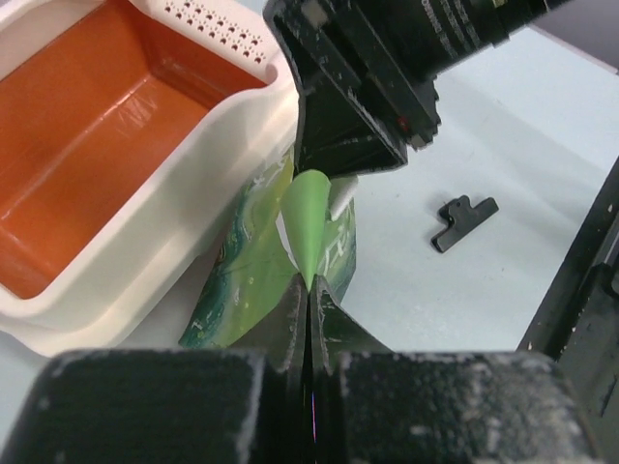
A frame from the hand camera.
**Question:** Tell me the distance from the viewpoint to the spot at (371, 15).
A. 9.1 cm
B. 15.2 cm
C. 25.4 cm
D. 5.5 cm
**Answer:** B

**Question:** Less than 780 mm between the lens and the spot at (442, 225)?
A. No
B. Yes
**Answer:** B

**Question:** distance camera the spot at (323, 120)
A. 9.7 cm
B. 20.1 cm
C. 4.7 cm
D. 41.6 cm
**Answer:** B

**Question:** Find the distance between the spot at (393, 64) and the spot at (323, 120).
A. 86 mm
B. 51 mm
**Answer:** B

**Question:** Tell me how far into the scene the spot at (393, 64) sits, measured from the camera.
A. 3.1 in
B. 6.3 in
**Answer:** B

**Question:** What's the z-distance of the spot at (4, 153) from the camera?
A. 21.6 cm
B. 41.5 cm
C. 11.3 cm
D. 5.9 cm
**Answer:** B

